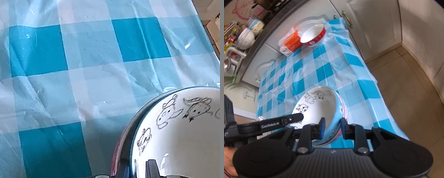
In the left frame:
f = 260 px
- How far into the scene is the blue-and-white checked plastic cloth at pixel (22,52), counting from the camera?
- That's 25 cm.
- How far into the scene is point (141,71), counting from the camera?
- That's 26 cm.
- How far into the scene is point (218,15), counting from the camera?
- That's 94 cm.
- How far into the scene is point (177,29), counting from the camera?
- That's 29 cm.
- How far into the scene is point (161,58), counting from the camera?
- That's 27 cm.
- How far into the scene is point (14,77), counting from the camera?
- That's 23 cm.
